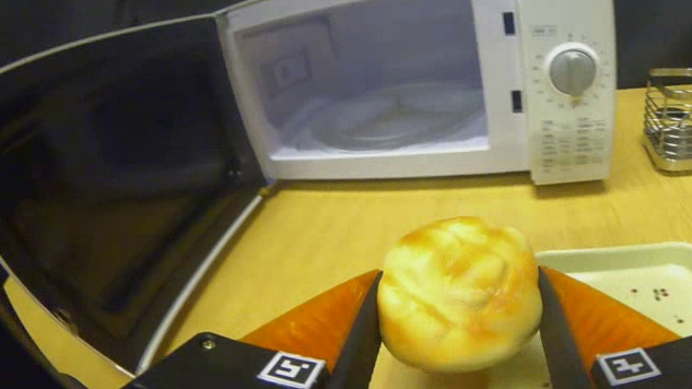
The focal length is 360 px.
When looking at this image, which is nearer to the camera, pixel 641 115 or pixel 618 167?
pixel 618 167

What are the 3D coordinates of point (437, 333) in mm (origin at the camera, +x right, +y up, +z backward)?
(26, -54, -109)

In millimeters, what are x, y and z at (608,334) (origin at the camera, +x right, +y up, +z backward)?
(68, -51, -75)

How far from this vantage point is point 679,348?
0.05 m

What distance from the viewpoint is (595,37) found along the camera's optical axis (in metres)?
0.19

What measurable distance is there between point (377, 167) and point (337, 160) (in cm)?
4.8

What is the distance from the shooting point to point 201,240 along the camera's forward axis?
35.1 centimetres

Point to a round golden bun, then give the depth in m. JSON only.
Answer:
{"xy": [459, 293], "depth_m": 0.112}

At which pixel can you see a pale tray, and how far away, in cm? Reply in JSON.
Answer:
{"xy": [683, 274], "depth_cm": 15.0}

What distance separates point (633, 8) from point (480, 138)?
0.41 metres

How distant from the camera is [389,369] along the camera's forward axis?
0.632 ft

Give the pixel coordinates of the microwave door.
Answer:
[92, 174]

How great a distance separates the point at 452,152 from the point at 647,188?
194 millimetres

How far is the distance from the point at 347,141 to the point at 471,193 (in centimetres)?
16.1

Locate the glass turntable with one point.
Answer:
(393,127)

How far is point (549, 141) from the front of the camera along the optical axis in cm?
26.2

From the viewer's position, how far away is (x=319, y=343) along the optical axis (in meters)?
0.10

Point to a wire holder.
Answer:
(683, 121)

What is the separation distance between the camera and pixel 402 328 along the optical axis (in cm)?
11.6

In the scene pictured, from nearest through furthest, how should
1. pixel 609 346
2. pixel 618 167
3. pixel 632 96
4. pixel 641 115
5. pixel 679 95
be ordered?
pixel 609 346
pixel 679 95
pixel 618 167
pixel 641 115
pixel 632 96

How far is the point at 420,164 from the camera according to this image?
0.34m

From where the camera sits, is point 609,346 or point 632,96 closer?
point 609,346
